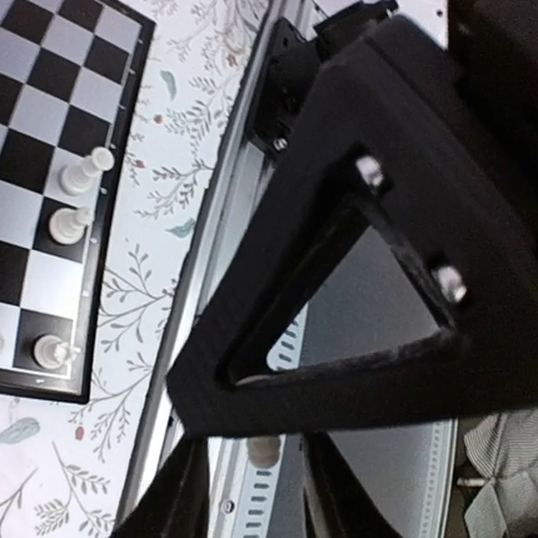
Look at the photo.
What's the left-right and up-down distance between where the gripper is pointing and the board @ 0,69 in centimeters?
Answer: 15.0 cm left, then 8.4 cm up
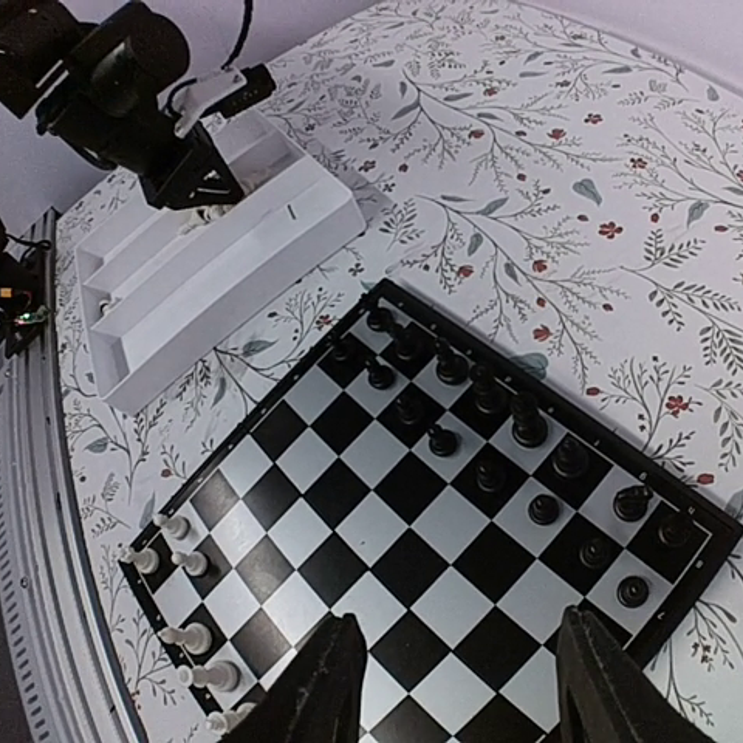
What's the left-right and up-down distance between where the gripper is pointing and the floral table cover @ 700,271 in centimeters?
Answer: 17.0 cm right, then 0.7 cm up
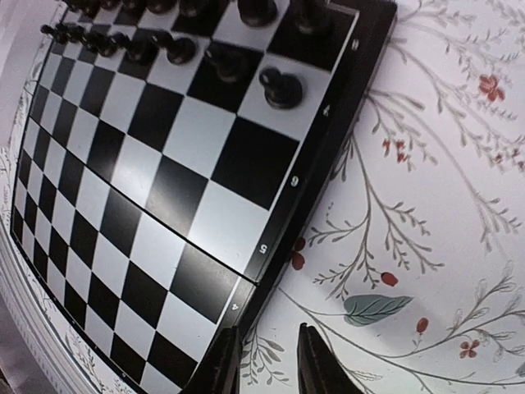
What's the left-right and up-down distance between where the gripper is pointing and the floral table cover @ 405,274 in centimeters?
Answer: 6.3 cm right, then 0.7 cm up
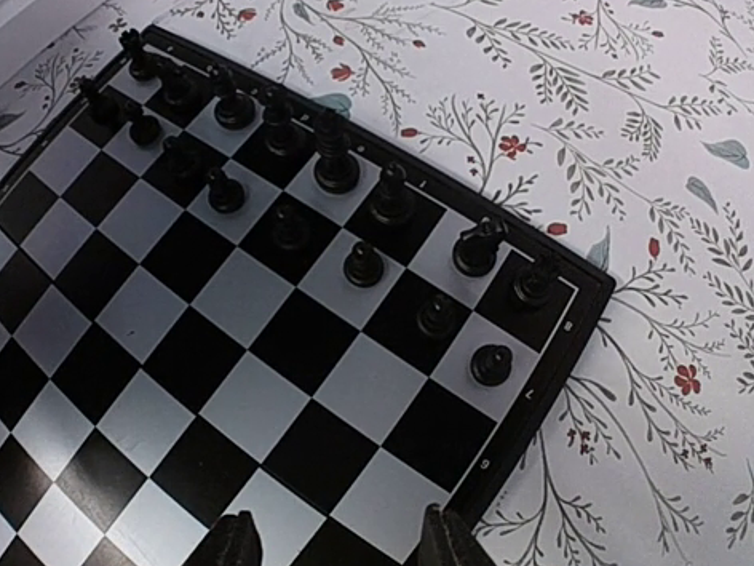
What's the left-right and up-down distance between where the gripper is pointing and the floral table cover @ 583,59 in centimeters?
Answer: 14.3 cm right, then 7.2 cm up
